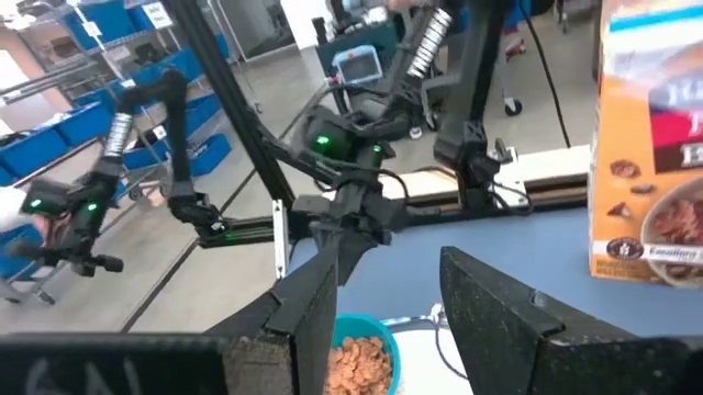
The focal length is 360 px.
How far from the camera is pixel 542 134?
7.581 feet

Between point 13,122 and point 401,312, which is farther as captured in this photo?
point 13,122

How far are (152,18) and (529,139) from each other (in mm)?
3677

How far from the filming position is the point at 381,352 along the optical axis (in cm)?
43.9

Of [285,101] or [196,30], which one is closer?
[196,30]

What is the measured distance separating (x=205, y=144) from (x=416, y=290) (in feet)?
12.86

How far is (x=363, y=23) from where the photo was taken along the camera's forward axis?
8.272ft

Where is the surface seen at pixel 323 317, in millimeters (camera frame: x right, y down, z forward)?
(-6, 27, 79)

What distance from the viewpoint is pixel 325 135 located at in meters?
0.45

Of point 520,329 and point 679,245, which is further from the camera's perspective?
point 679,245

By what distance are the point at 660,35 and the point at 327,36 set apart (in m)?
2.73

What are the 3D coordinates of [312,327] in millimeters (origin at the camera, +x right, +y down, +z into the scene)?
(-8, 25, 69)

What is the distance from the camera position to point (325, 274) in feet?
0.27

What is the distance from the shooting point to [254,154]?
0.64m

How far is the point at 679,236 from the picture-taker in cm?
38.6

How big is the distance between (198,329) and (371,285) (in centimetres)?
162.0

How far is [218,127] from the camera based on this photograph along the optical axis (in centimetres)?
440.4
